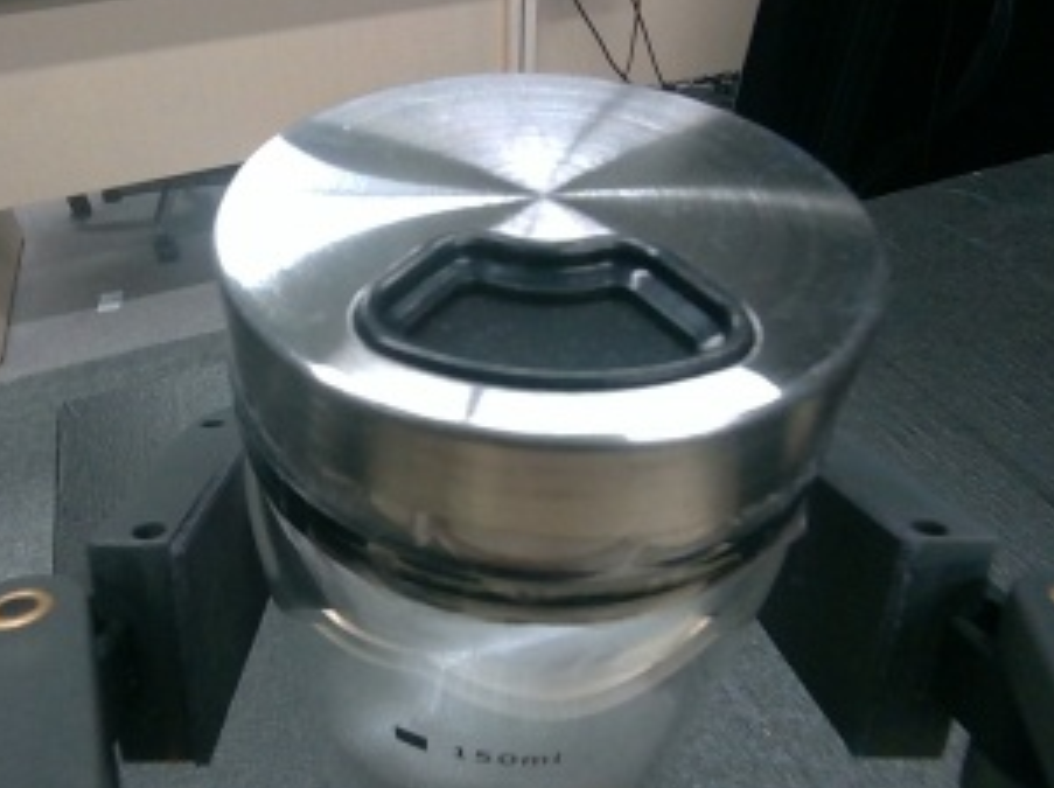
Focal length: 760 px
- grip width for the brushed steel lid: 4.8 cm
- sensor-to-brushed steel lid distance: 6.5 cm
